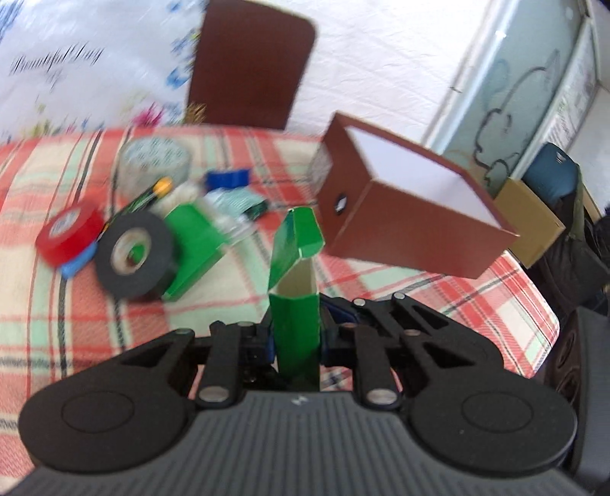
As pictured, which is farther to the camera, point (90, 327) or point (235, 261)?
point (235, 261)

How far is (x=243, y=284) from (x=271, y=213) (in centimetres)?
11.3

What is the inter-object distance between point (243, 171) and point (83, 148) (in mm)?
237

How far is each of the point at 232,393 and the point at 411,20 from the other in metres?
0.725

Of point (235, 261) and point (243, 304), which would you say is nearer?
point (243, 304)

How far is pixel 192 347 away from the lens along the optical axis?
0.289 ft

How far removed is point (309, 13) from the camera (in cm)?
38.6

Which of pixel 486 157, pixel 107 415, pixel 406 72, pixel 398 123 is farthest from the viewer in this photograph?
pixel 486 157

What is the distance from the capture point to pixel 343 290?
0.281 meters

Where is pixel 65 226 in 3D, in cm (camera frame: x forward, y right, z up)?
(17.8, -19.2, 1.6)

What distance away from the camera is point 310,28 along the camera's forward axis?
0.395 metres

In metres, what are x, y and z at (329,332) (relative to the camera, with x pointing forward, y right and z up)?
(0.106, 0.012, -0.033)

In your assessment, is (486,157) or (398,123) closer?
(398,123)

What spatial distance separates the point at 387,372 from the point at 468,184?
483 millimetres

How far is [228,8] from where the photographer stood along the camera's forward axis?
1.040 ft

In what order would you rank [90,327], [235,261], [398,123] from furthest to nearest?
[398,123]
[235,261]
[90,327]

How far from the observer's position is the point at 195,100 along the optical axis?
1.349 feet

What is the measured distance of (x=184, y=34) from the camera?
31.9 cm

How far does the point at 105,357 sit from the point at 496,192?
170.4 centimetres

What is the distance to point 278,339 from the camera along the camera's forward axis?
103 millimetres

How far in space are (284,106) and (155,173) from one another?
330mm

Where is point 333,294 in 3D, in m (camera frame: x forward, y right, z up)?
(0.274, 0.036, -0.047)

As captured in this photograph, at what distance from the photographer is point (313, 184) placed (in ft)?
1.287
